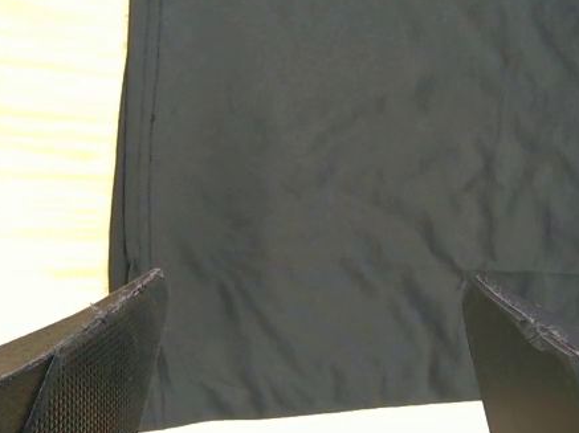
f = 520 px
- Which direction, left or right, aligns the end effector with the black cloth located at (396,98)?
- right
- Along the approach direction, how far must the gripper still advance to reach the black cloth located at (396,98) (inches)?
- about 8.6 inches
